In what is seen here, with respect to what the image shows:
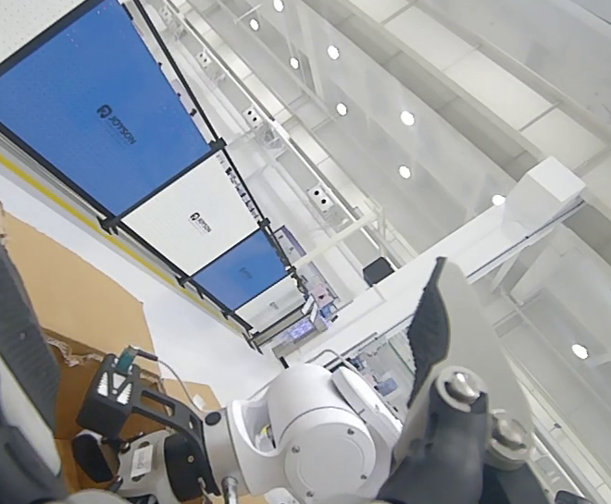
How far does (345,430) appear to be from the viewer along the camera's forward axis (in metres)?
0.361

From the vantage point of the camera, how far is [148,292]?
346.2cm

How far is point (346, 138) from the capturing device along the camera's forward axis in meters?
11.173

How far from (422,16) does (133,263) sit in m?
8.821

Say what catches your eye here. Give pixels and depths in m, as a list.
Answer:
- box [54, 281]: 0.432 m

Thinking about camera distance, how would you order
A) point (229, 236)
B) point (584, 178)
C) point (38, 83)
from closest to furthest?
1. point (38, 83)
2. point (229, 236)
3. point (584, 178)

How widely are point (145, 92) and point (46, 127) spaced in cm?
66.0

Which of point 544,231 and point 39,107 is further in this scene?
point 544,231

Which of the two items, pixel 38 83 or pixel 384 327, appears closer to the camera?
pixel 38 83

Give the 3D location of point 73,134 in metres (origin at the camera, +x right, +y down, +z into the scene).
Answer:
(-1.454, -0.751, 2.571)

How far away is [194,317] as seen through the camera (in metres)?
4.442

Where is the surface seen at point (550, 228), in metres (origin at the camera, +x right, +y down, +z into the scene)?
(4.266, -0.409, 8.577)

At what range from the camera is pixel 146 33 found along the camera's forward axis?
7.984ft

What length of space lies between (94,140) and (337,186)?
26.785 feet

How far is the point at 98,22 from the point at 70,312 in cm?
233.3

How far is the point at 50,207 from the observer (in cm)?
254.2

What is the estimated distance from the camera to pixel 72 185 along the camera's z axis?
2.854 m

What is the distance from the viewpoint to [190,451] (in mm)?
371
